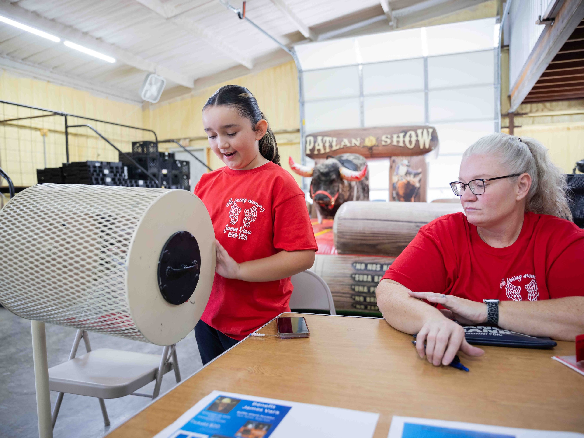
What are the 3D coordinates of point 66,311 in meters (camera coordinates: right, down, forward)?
(-0.42, 0.17, 0.74)

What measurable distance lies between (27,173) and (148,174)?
2984 mm

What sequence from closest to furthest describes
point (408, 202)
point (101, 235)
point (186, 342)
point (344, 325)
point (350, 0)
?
point (101, 235) < point (344, 325) < point (408, 202) < point (186, 342) < point (350, 0)

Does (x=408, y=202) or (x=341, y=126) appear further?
(x=341, y=126)

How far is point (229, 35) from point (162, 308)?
9.81 metres

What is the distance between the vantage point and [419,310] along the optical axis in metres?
0.93

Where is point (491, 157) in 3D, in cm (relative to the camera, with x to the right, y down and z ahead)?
(57, -18, 112)

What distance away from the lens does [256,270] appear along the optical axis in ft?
3.51

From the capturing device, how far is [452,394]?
2.16 feet

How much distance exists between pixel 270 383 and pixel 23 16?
8.94m

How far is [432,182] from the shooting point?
9.12m

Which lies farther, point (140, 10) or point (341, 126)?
point (341, 126)

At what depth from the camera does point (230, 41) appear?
964cm

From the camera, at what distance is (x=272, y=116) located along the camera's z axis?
10947 millimetres

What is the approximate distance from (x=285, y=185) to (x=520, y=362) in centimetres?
75

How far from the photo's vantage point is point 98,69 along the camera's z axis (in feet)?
31.6

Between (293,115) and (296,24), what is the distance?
7.47 feet

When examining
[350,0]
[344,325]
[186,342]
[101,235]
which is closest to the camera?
[101,235]

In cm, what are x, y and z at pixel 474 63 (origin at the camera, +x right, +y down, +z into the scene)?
(404, -342, 863)

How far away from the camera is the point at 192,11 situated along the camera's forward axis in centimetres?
785

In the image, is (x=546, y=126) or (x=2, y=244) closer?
(x=2, y=244)

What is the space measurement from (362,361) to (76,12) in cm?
881

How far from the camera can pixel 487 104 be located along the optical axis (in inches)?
338
